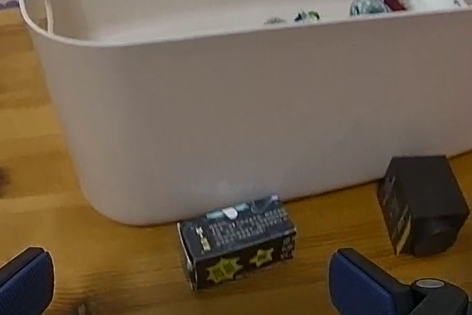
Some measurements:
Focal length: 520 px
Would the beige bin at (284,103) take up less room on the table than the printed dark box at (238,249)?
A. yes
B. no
B
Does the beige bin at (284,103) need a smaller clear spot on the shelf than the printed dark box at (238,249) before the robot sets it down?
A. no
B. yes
A
